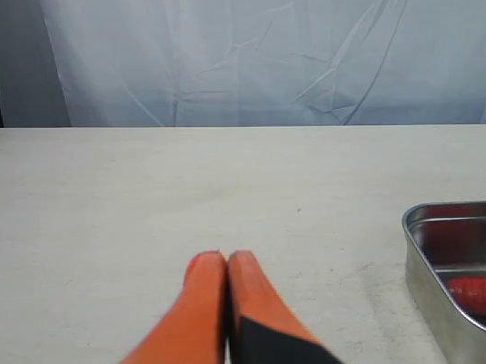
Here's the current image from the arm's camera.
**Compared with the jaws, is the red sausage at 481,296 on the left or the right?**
right

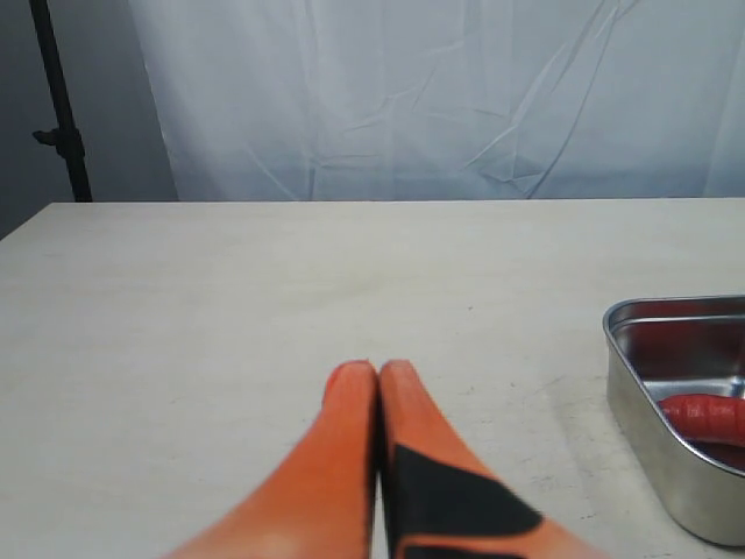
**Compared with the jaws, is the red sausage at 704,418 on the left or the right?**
right

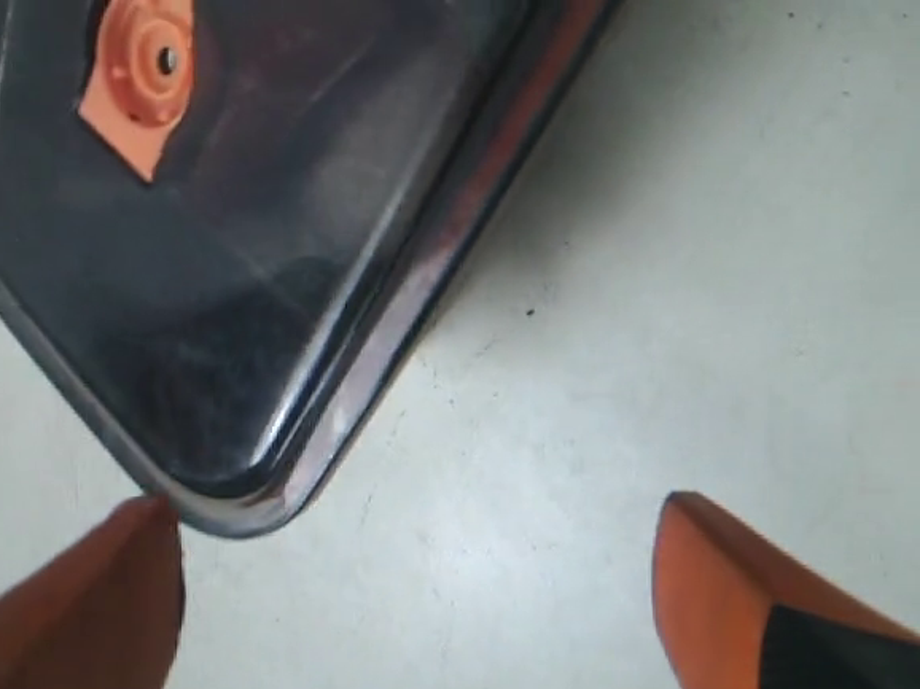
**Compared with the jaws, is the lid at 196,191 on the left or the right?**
left

